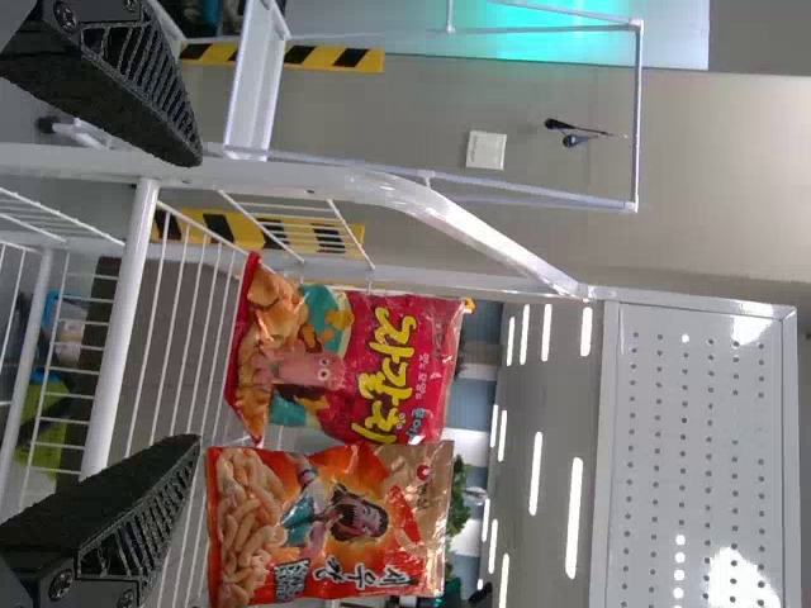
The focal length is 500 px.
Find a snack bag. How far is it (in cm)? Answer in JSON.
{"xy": [338, 522], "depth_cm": 43.9}
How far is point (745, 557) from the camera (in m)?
0.469
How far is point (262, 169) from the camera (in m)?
0.285
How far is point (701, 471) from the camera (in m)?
0.482
